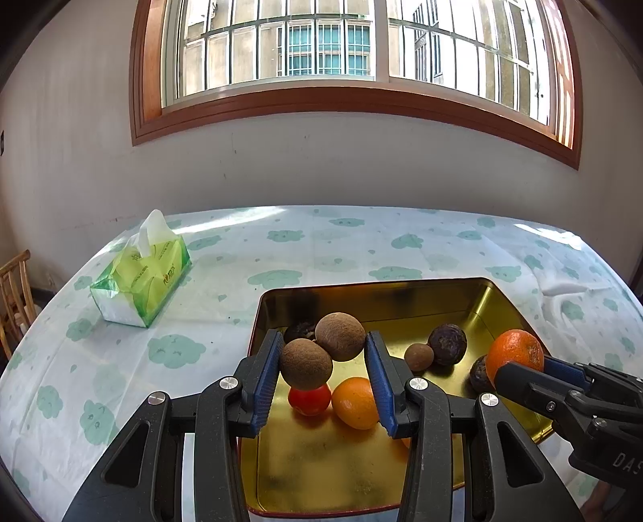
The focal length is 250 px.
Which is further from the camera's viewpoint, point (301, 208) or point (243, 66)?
point (243, 66)

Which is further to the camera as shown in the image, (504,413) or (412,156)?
(412,156)

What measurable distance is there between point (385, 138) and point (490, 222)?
0.33m

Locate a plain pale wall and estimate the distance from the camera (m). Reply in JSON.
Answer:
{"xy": [321, 169], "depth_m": 0.595}

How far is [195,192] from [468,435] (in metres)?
0.77

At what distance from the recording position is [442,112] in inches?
18.82

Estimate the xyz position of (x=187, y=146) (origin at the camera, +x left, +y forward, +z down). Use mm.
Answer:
(381, 558, -355)

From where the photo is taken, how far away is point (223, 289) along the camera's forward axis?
29.4cm

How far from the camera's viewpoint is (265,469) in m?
0.13

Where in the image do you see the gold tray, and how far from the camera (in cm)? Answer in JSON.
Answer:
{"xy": [498, 297], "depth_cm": 20.5}

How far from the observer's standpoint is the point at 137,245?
0.777 feet

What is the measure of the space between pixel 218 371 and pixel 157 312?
126 millimetres

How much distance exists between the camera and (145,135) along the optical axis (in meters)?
0.52

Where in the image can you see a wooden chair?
(14, 297)

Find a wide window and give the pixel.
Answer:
(342, 52)

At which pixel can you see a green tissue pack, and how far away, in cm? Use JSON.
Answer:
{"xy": [142, 273], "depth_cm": 23.3}

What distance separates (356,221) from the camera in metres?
0.46

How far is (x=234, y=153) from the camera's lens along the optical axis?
0.58m

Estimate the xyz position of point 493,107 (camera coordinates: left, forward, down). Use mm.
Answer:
(-549, 516, -529)

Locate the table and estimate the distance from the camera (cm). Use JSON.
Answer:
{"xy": [361, 249], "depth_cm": 37.6}

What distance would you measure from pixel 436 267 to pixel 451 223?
0.20m

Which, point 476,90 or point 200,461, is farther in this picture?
point 476,90

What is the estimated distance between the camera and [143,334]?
221mm
